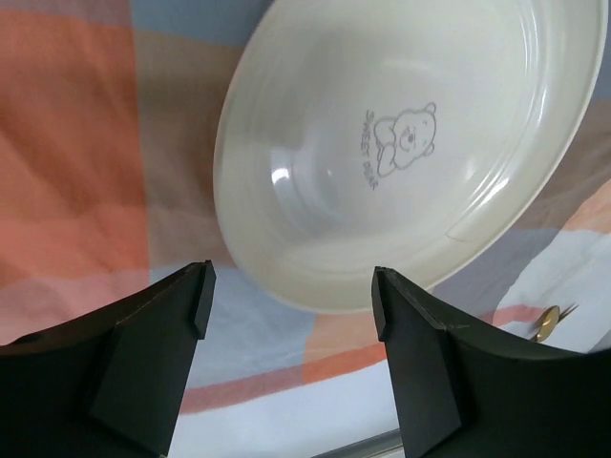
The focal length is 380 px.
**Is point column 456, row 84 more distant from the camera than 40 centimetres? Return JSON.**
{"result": false}

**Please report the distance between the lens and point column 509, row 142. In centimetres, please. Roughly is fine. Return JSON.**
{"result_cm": 21}

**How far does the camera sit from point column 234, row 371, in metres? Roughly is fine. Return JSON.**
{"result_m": 0.25}

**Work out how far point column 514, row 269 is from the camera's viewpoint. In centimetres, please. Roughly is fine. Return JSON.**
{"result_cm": 32}

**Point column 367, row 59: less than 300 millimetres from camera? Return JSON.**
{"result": true}

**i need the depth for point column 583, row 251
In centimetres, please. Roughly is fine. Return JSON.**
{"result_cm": 35}

